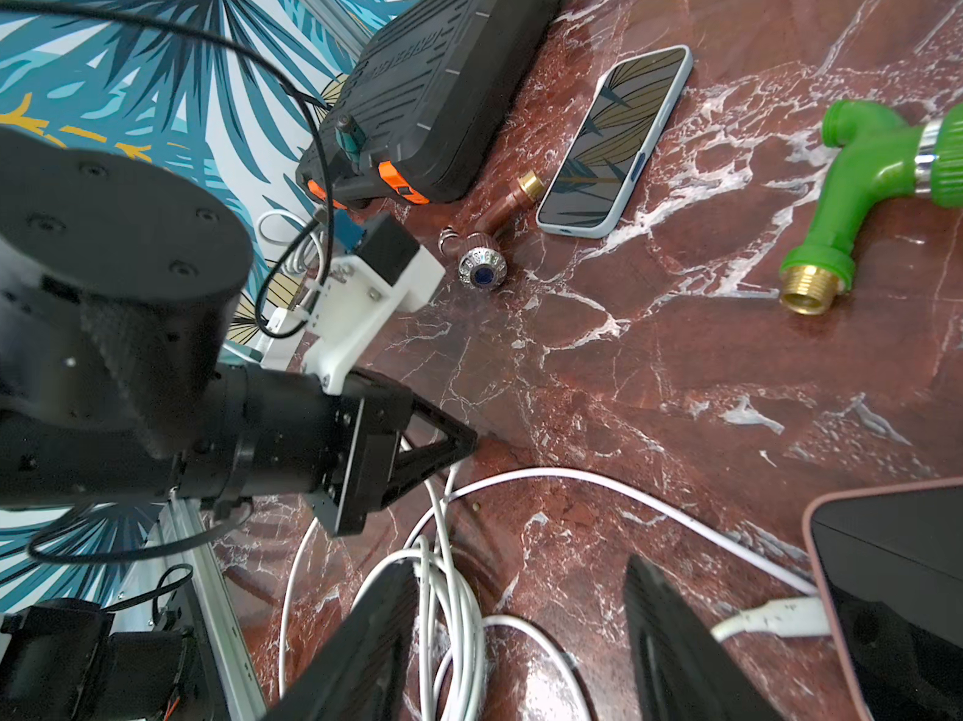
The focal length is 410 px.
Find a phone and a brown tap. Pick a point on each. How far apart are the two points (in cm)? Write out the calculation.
Phone: pixel (639, 88), depth ≈ 31.5 cm
Brown tap: pixel (476, 253), depth ≈ 31.7 cm
Gap in the image plane ≈ 17.1 cm
Depth gap = 31.7 - 31.5 = 0.2 cm
Straight-line distance = √(gap in the image plane² + depth gap²) = √(17.1² + 0.2²) = 17.1 cm
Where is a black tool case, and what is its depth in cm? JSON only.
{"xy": [427, 90], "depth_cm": 39.8}
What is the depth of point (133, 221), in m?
0.12
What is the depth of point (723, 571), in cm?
17.7
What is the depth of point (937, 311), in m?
0.17
